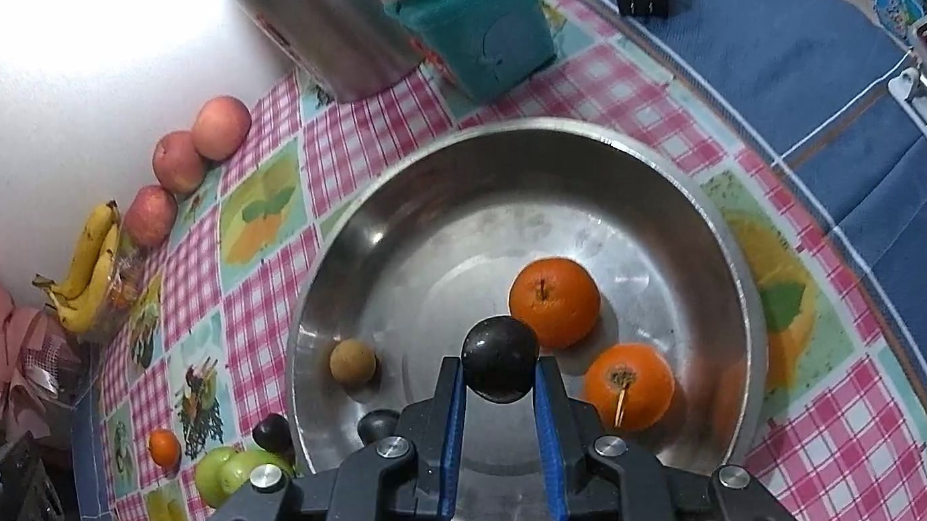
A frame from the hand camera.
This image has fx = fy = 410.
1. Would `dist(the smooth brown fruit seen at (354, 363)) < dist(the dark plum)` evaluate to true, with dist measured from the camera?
no
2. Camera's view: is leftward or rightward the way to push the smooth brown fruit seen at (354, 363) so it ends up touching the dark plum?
rightward
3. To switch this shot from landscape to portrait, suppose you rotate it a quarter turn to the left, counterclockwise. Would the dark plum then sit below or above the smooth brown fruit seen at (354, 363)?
above
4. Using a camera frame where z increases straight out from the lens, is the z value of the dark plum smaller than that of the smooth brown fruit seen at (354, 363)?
yes
